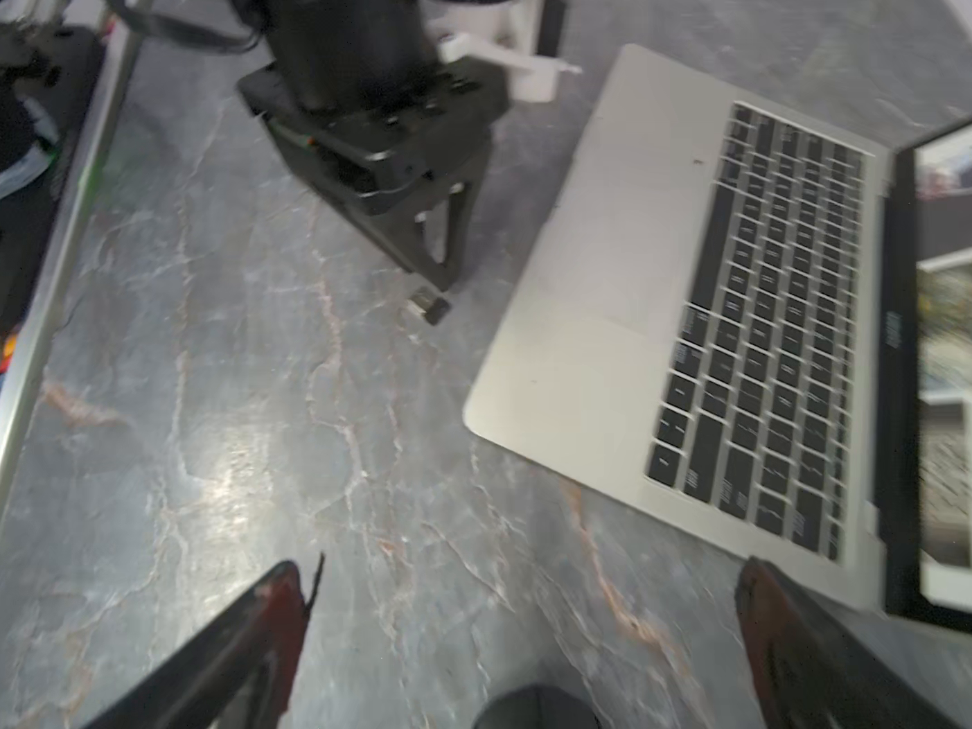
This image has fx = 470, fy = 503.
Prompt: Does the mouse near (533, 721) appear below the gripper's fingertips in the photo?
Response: yes

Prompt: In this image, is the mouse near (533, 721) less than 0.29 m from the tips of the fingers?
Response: yes

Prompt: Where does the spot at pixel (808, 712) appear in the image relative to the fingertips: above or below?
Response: below

